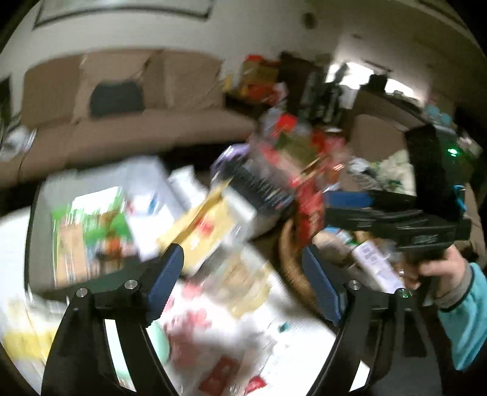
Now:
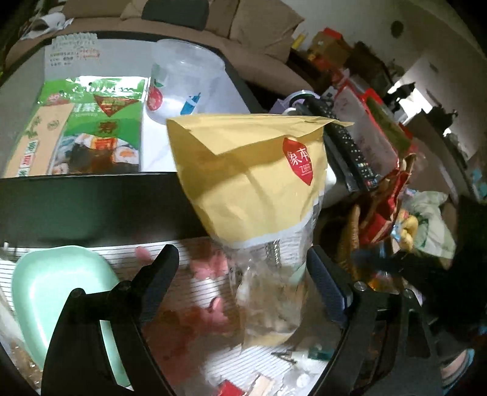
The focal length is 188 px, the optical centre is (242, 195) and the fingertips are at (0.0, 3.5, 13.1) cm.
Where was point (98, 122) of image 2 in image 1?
[104, 233]
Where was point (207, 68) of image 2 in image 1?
[152, 176]
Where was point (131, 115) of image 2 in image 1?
[121, 222]
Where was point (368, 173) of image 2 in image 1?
[278, 198]
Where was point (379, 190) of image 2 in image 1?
[296, 203]
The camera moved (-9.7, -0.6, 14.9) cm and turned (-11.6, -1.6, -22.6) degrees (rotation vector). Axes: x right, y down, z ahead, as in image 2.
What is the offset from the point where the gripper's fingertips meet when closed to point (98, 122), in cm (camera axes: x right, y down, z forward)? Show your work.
Match in image 1: (104, 233)
Lens distortion: too large to triangulate
Depth by eye ~ 19.0 cm
Right of the camera ~ -19.9 cm
Down from the camera ~ -10.1 cm
Offset = (right, down, depth) - fingertips = (-19.9, -10.1, 19.0) - (0.0, 3.5, 13.1) = (-19.9, -13.6, 5.9) cm
Is that point where the fingertips would close? no
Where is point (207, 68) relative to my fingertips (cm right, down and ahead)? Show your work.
Match in image 1: (152, 176)
Lens distortion: too large to triangulate
Depth by eye ~ 20.8 cm
Right of the camera ~ -4.6 cm
Down from the camera ~ -17.2 cm
Offset = (right, down, depth) - fingertips = (-4.6, -17.2, 20.8) - (0.0, 3.5, 13.1) = (-4.6, -20.7, 7.7) cm
Is that point where the fingertips would close? no
